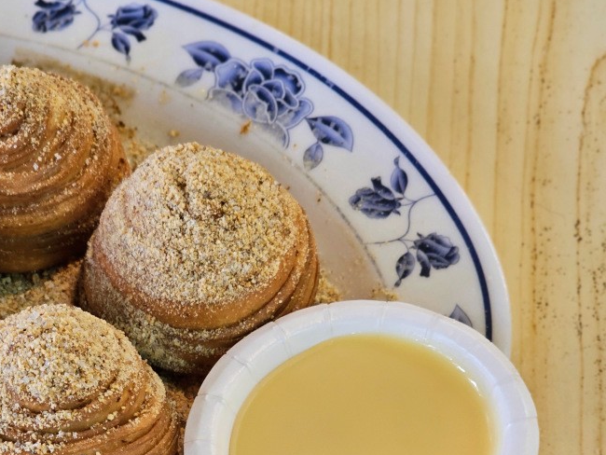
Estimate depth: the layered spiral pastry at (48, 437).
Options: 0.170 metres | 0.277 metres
0.277 metres
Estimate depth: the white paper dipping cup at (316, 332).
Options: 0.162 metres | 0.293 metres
0.293 metres
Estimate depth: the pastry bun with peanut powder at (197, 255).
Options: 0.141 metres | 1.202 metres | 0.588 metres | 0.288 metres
0.288 metres
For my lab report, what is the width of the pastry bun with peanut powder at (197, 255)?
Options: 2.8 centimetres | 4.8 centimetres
4.8 centimetres
